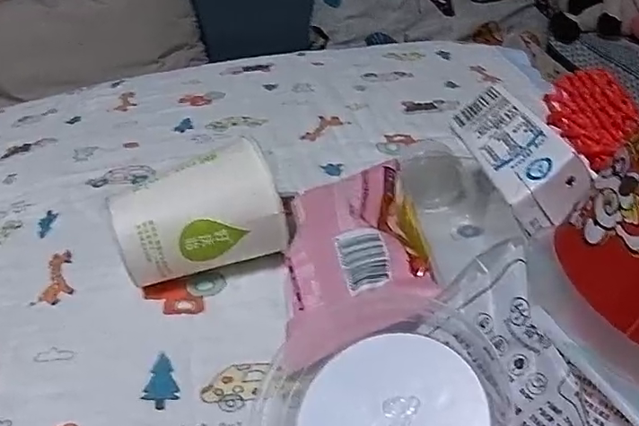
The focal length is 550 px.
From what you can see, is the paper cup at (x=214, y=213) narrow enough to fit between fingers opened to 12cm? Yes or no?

yes

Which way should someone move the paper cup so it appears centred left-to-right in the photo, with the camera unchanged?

right

